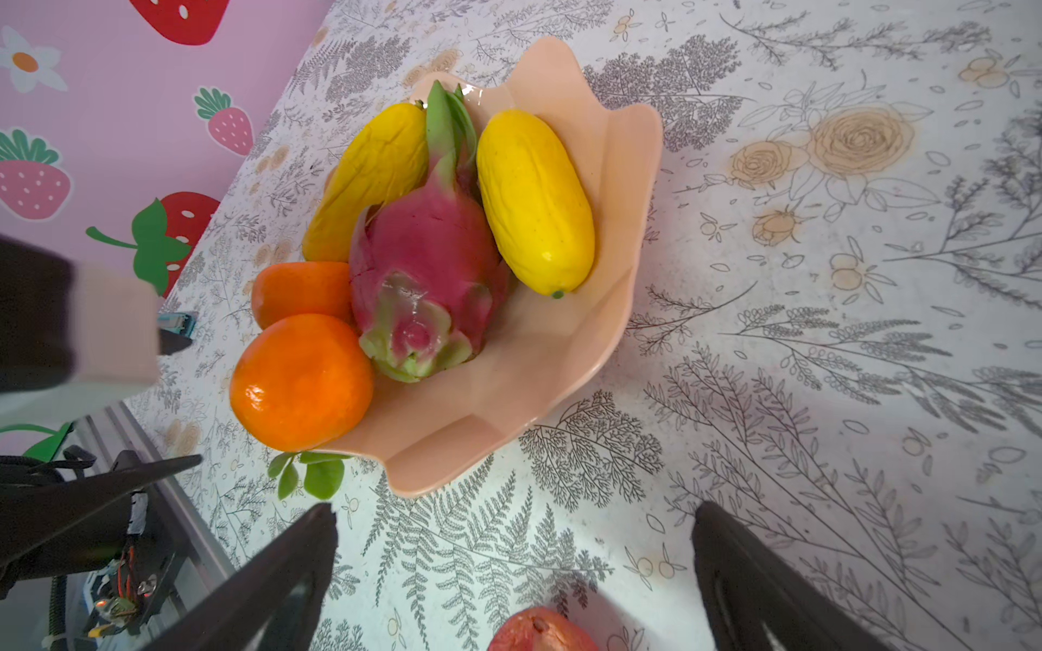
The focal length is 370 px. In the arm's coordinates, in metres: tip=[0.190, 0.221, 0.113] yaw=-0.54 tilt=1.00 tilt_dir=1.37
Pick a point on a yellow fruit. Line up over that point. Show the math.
Yellow fruit: pixel (532, 202)
Spot straight below the gripper: (608, 513)
Gap right in the image ≈ -0.004 m
Gap up in the image ≈ 0.125 m
Image right, in the arm's axes = (cos(yaw), sin(yaw)) = (cos(-0.54), sin(-0.54)) = (0.858, -0.514)
Image up, in the arm's axes = (-sin(yaw), cos(yaw)) = (0.514, 0.858)
Move = gap right * image right + gap up * image up = -0.004 * (0.858, -0.514) + 0.125 * (0.514, 0.858) = (0.061, 0.109) m
Goal = tip + move = (0.190, 0.221) + (0.061, 0.109) = (0.251, 0.330) m
Length of the move = sqrt(0.061^2 + 0.109^2) = 0.125 m
Lined up to begin with (within 0.02 m)? 0.125 >= 0.02, so no
